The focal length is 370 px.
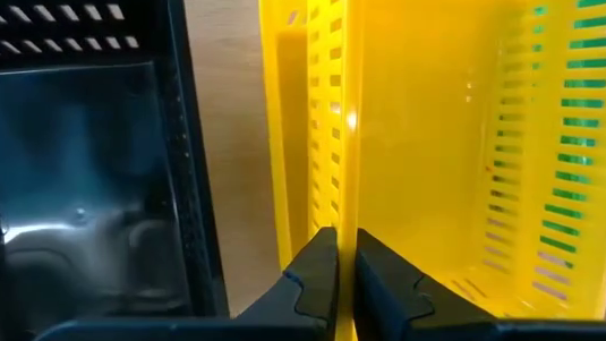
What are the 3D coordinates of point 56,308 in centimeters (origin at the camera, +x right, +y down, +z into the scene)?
(-11.1, 6.2, 16.5)

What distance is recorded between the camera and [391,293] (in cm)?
6.6

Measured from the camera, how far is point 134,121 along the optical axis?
0.541ft

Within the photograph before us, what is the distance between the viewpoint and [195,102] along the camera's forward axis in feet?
0.409

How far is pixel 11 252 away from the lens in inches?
6.26

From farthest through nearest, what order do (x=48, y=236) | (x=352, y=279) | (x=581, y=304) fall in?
(x=48, y=236), (x=581, y=304), (x=352, y=279)

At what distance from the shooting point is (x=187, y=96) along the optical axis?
0.123 metres

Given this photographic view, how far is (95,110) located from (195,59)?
0.048 m

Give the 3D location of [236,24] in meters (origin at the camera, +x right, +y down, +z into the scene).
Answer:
(-0.031, -0.069, 0.175)

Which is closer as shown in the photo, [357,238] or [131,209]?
[357,238]

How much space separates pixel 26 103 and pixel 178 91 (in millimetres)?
77

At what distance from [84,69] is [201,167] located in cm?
7.6

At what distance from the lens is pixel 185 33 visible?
0.121 m

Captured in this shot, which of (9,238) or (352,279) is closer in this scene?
(352,279)

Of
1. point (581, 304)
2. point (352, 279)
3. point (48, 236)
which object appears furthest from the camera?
point (48, 236)

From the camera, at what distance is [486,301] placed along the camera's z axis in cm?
16.6

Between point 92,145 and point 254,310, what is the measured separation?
0.136 m

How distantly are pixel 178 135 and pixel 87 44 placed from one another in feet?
0.169

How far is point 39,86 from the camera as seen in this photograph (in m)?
0.154

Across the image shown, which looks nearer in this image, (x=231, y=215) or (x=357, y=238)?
(x=357, y=238)

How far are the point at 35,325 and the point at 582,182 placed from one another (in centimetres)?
24.0

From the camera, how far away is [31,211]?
160mm

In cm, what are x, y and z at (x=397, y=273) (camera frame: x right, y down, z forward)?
(1.9, 2.1, 7.4)
